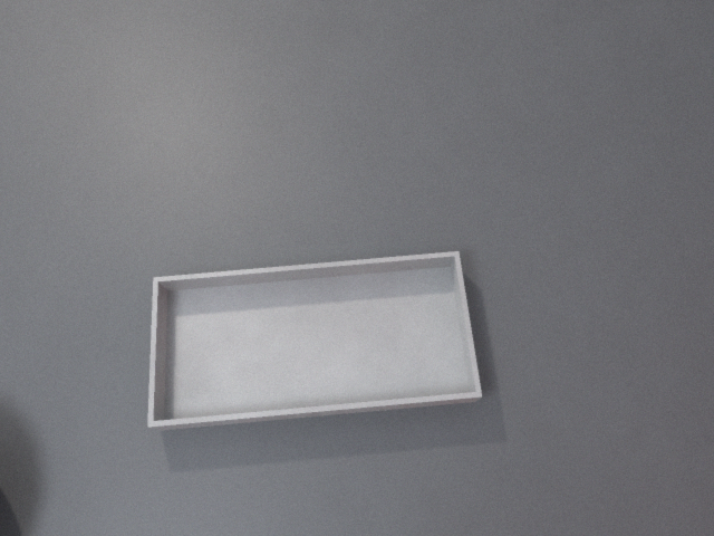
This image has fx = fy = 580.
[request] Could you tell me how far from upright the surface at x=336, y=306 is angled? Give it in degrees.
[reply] 90 deg
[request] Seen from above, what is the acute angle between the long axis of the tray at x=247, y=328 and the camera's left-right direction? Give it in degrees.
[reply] 5 deg
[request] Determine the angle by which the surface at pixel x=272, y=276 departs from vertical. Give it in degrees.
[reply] 3 deg
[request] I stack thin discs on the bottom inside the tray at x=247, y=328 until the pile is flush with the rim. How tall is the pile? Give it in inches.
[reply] 0.6 inches
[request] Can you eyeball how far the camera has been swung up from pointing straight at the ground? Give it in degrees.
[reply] 20 deg
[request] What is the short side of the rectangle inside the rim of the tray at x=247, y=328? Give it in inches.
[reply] 2.8 inches
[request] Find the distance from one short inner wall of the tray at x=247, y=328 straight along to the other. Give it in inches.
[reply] 6.3 inches
